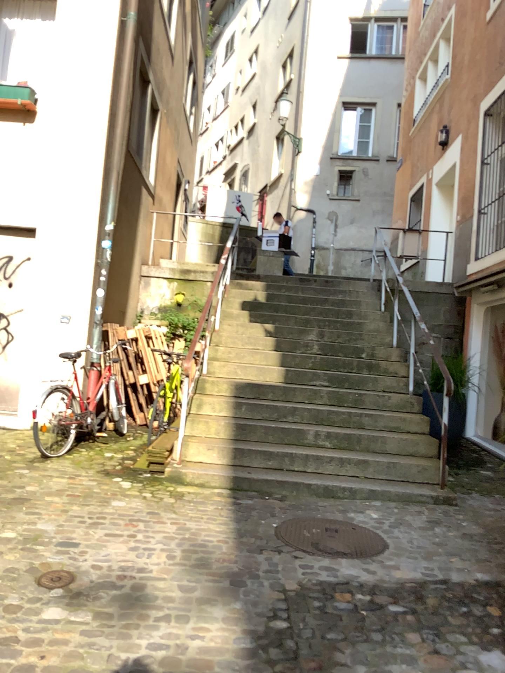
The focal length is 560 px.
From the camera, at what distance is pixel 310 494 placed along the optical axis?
4.47 meters

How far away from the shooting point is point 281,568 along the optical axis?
307 cm

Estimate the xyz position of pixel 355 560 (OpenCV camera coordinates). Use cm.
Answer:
(59, 131, 324)

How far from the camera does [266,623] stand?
248 centimetres

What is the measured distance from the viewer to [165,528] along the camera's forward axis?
3490 mm

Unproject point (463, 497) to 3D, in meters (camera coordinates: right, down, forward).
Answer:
(1.77, 1.38, 4.73)

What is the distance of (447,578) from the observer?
3.04 m

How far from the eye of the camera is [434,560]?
3.29 metres

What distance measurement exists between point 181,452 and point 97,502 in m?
1.06

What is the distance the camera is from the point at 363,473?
4.80 meters

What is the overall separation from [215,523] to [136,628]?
4.40ft

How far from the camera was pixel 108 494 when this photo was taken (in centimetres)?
403

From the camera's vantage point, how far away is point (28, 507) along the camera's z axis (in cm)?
365

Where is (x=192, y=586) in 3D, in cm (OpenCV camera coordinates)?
(-30, 124, 276)

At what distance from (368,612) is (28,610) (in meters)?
1.54
